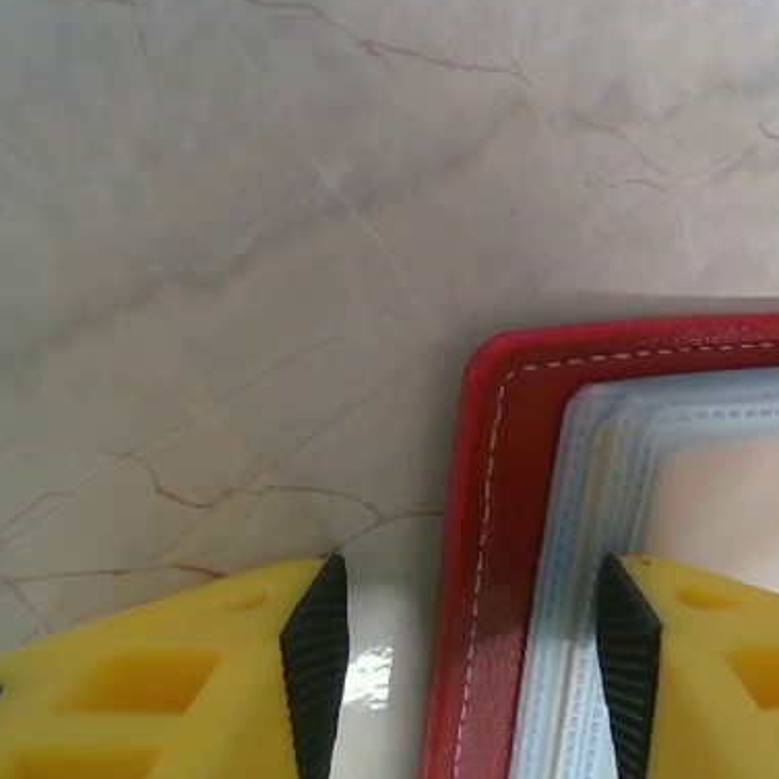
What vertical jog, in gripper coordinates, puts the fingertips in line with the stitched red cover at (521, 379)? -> The gripper's vertical error to the stitched red cover at (521, 379), expressed in its own frame, is 2.6 cm up.
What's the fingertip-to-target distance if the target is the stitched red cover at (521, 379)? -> About 2.7 cm from the stitched red cover at (521, 379).
